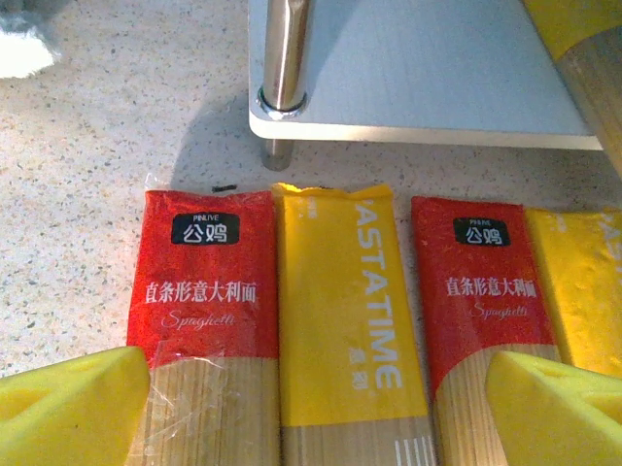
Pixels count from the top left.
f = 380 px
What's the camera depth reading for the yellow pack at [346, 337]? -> Approximately 21.7 centimetres.
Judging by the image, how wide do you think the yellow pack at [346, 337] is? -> Approximately 7.8 centimetres.
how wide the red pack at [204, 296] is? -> Approximately 8.0 centimetres.
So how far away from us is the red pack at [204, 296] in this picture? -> Approximately 21.0 centimetres.
